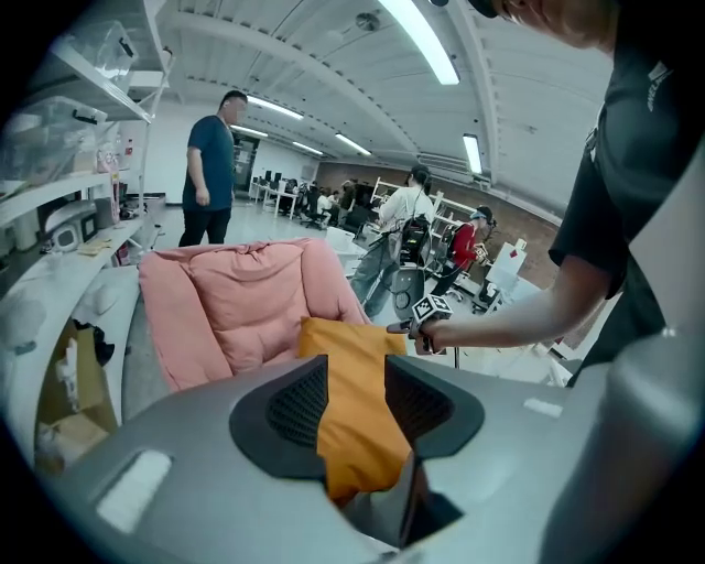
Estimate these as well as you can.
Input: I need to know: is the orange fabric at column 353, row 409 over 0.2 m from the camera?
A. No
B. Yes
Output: B
